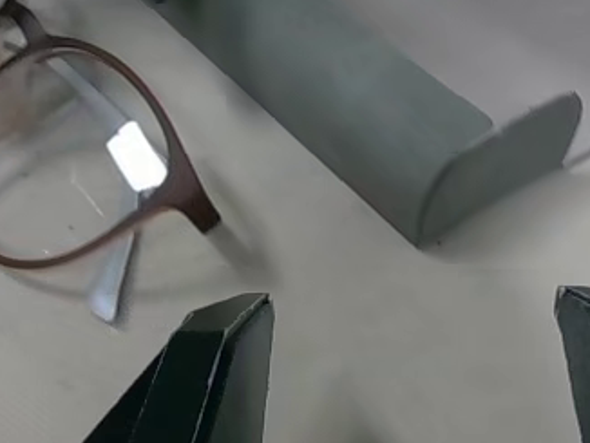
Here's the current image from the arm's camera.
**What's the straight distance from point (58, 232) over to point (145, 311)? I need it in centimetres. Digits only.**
2.8

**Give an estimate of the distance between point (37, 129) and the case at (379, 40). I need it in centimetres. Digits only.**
8.3

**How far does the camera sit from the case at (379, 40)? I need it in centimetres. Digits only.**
16.3

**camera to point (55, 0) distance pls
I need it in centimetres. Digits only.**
21.1

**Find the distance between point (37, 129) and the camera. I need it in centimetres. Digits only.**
17.2

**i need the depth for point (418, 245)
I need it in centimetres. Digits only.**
15.9

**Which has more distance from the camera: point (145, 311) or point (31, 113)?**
point (31, 113)

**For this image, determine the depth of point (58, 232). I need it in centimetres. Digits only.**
15.0

